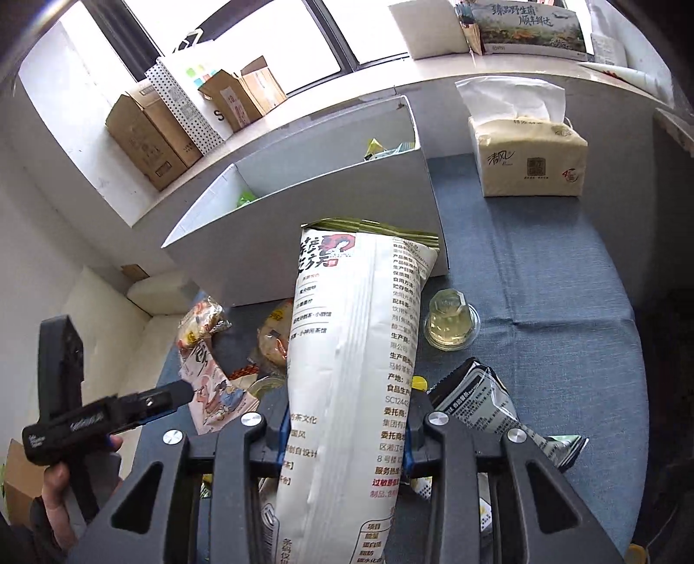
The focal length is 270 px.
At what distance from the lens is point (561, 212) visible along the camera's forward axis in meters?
0.207

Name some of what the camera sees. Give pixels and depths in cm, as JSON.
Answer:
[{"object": "black-and-white packet", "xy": [482, 395], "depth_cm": 13.1}, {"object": "grey storage box", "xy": [330, 204], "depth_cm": 18.3}, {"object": "jelly cup", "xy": [451, 321], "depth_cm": 18.1}, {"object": "tall white snack bag", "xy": [351, 373], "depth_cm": 7.7}, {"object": "tissue pack", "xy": [529, 156], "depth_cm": 19.7}]

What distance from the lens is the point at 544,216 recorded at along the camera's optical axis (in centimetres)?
21.6

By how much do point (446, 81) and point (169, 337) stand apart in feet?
3.714

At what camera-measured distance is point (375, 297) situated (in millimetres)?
86

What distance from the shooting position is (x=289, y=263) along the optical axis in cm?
24.6

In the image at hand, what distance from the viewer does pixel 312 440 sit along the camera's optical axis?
6.9cm

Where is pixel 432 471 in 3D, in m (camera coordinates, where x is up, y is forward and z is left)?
(-0.050, 0.063, -0.026)

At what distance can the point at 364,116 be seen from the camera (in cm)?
28.7

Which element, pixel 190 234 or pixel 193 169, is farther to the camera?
pixel 193 169

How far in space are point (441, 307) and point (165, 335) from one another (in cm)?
108.8

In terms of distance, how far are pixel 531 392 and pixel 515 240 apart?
0.489ft

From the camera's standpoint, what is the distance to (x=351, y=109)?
0.324 meters

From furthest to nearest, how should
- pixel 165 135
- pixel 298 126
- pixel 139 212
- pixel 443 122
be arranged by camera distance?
1. pixel 139 212
2. pixel 165 135
3. pixel 298 126
4. pixel 443 122

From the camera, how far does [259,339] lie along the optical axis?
0.839 ft

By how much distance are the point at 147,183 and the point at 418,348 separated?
1.066 meters

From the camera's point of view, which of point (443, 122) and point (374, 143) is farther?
point (443, 122)

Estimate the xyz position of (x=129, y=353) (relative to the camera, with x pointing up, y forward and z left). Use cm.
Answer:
(-25.6, 96.6, 102.9)
